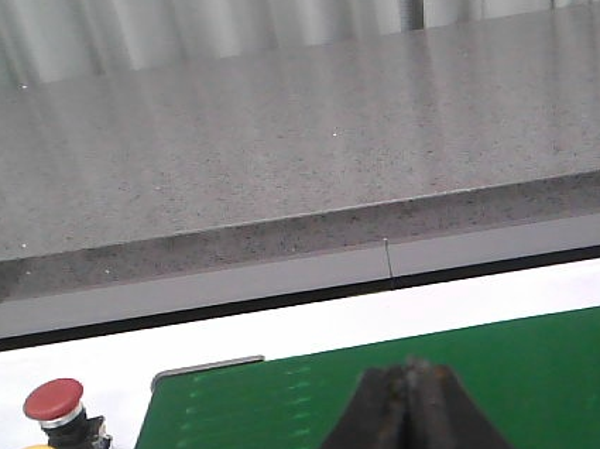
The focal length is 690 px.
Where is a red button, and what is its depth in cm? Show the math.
Position in the image: (54, 398)
Opposite edges: (27, 399), (79, 399)
Span in pixels = 79 - 27 = 52 px
Physical span ≈ 3.5 cm
Depth = focal length × physical span / span in pixels = 690 × 3.5 / 52 = 46.4 cm
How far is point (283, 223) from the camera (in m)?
0.62
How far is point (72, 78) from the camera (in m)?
1.15
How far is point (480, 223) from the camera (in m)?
0.64
